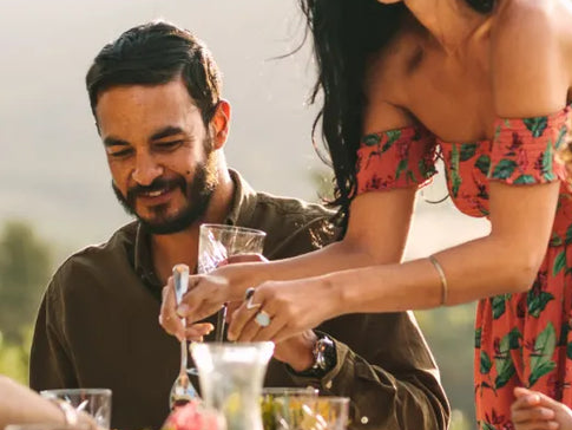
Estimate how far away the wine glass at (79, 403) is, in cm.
276.8
